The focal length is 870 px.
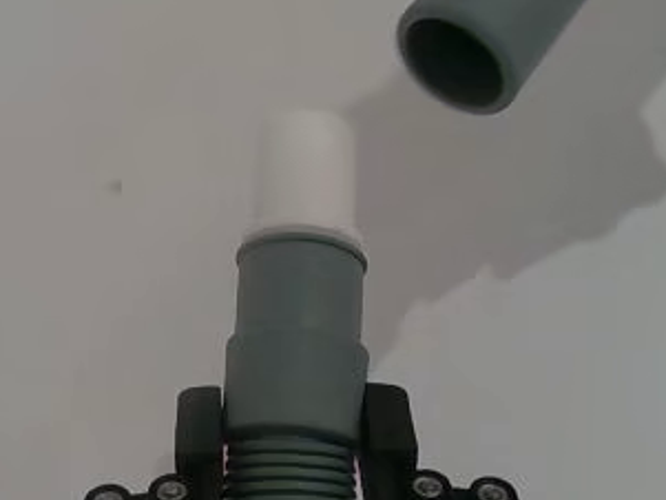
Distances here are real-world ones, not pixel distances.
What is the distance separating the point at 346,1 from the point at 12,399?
0.190 metres

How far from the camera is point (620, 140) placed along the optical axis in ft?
0.945

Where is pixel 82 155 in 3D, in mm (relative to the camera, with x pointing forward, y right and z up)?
(304, -88, 33)

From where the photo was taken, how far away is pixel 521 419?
0.244 metres

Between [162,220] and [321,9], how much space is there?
0.348 feet

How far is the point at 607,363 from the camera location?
0.250 m

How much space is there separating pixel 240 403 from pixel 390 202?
146 mm

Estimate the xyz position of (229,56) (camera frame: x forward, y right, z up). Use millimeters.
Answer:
(325, -39, 71)

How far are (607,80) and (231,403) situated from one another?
0.203 m

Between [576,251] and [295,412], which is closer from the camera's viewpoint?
[295,412]

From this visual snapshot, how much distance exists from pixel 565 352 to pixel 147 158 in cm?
15.2

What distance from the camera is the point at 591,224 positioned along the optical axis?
27.3 cm

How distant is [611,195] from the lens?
0.278m

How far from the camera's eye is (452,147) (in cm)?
29.5

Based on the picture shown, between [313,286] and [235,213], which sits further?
[235,213]

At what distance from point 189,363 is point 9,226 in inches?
3.33

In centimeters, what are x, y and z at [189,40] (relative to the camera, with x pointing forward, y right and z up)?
(33.1, -5.4, 7.8)

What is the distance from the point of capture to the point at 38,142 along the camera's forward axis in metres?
0.308

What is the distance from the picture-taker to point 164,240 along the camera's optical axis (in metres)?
0.283

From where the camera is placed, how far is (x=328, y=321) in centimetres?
15.6
